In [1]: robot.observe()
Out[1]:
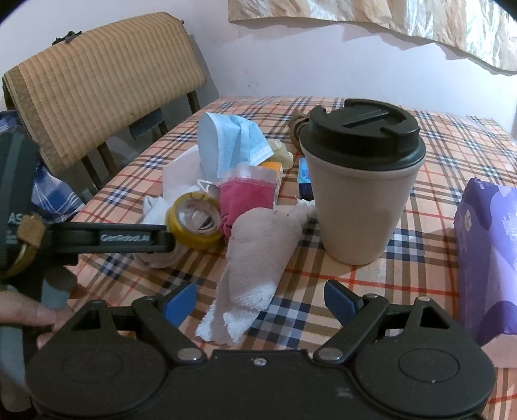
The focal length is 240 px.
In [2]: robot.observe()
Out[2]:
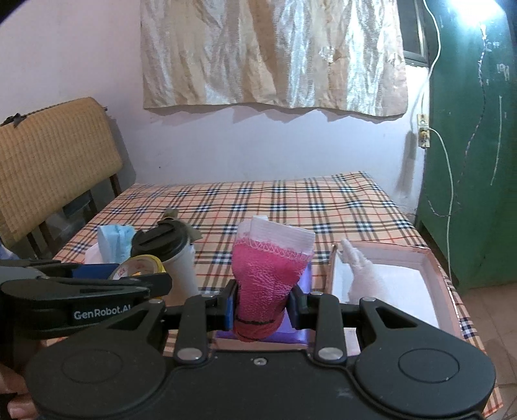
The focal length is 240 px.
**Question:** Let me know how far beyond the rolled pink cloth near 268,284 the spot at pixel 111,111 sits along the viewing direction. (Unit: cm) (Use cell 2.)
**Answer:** 96.5

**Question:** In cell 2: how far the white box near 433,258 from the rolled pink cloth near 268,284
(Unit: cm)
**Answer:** 37.6

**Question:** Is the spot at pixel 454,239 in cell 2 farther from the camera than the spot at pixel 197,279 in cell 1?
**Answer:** yes

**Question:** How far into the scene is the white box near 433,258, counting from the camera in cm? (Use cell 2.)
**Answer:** 33.9

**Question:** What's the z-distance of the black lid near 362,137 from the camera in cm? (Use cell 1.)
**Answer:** 11.5

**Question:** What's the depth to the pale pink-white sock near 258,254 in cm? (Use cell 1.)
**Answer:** 17.6

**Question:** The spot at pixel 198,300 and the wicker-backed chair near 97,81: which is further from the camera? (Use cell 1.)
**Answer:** wicker-backed chair near 97,81

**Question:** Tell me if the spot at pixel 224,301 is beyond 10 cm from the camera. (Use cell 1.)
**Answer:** yes

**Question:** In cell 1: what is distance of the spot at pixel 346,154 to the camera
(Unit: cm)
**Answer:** 12.5

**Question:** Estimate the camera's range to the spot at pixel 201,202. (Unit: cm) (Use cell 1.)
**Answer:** 24.2

